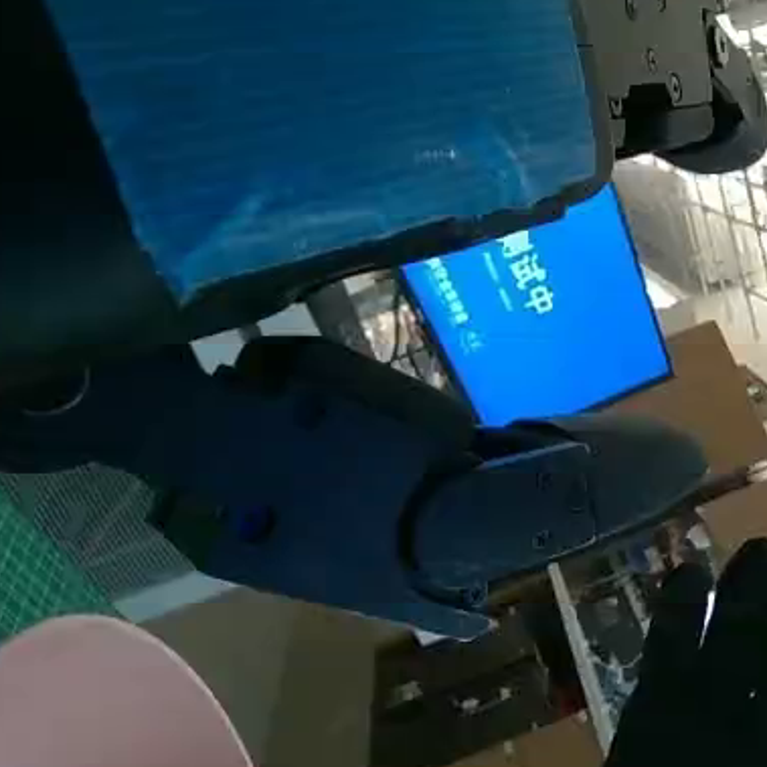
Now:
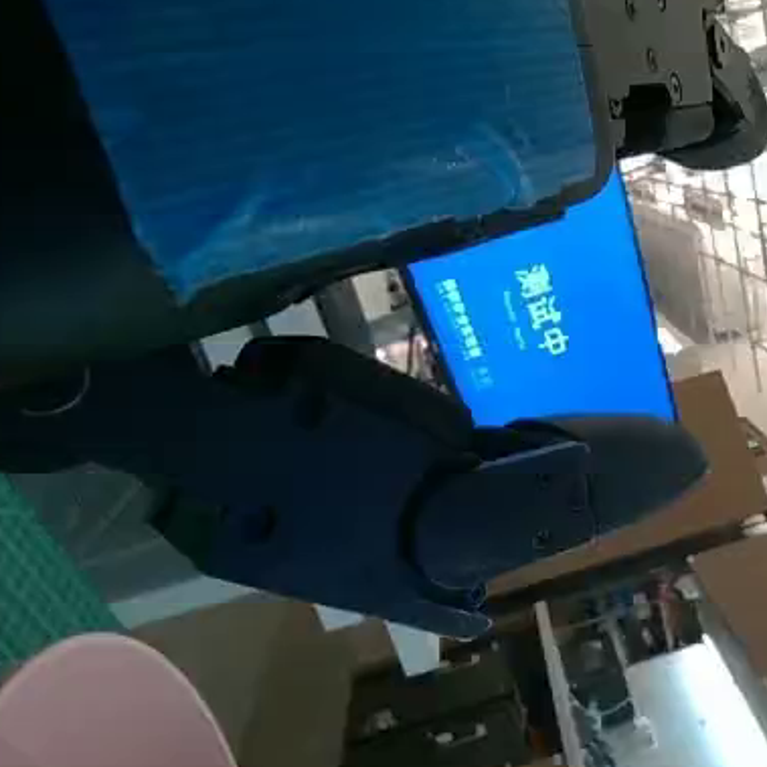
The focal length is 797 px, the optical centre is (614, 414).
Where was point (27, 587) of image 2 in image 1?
[13, 581]
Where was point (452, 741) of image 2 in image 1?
[478, 706]
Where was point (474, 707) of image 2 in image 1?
[497, 671]
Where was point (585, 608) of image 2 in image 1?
[599, 566]
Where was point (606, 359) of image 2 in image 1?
[594, 313]
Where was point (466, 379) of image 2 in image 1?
[454, 345]
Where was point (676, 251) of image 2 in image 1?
[661, 202]
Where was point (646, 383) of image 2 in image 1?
[637, 335]
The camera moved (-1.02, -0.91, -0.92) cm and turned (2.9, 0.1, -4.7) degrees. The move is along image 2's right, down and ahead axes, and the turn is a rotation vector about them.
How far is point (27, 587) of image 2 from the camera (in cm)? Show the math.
In image 1: (13, 581)
Lens distortion: too large to triangulate
Depth by eye ≈ 39.0 cm
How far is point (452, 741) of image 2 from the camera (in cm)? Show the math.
In image 1: (478, 706)
Lens distortion: small
With the camera's turn undone = (478, 706) rotated by (-2.9, -0.1, 4.7) degrees = (448, 740)
Disparity in x = 448 - 452 = -4 px, too small to triangulate
Depth by eye ≈ 291.3 cm
